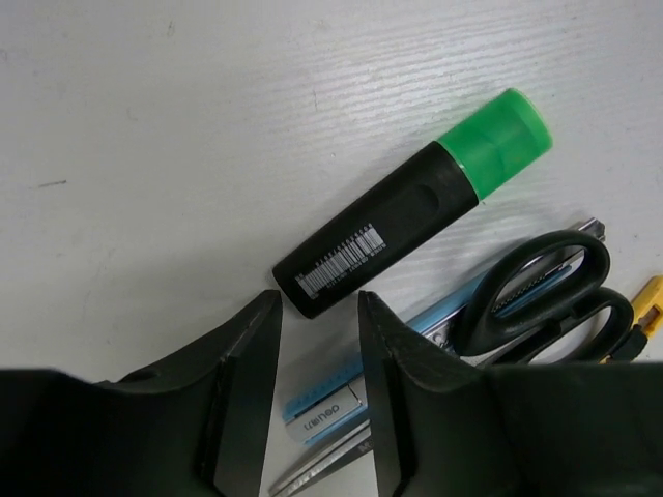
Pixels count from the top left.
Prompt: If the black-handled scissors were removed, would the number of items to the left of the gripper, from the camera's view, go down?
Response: No

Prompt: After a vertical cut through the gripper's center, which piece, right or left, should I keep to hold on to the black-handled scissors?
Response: Right

